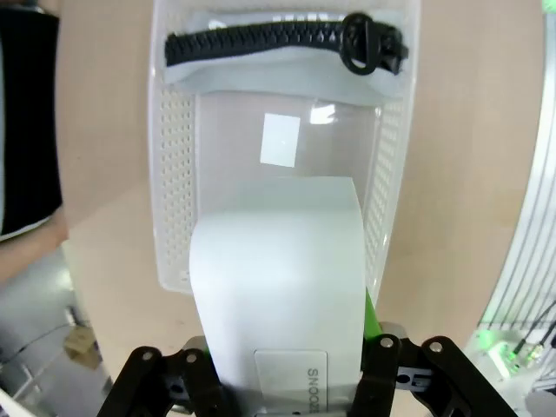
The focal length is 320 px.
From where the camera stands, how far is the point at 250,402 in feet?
0.315

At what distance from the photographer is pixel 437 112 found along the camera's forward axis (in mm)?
296

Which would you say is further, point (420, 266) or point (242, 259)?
point (420, 266)

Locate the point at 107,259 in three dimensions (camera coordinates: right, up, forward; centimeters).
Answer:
(-20.1, -5.4, 34.9)

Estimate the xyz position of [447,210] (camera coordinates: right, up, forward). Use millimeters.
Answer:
(205, 5, 327)

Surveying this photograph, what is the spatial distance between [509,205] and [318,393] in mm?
365

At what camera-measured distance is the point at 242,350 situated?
8.8 centimetres

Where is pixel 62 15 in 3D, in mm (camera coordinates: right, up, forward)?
(-268, 256, 280)

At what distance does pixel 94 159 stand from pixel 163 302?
18.9 centimetres

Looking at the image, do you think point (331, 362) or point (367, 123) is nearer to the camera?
point (331, 362)

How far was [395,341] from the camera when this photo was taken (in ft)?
0.328

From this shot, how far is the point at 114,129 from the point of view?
315 mm

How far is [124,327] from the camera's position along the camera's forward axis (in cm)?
36.9

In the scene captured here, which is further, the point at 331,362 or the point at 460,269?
the point at 460,269

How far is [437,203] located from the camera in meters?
0.326

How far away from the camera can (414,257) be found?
341mm

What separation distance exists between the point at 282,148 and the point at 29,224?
0.354m

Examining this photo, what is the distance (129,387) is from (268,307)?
0.054 m

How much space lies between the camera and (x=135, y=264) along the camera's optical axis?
13.69 inches

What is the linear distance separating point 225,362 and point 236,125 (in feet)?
0.856

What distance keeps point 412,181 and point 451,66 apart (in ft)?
0.452
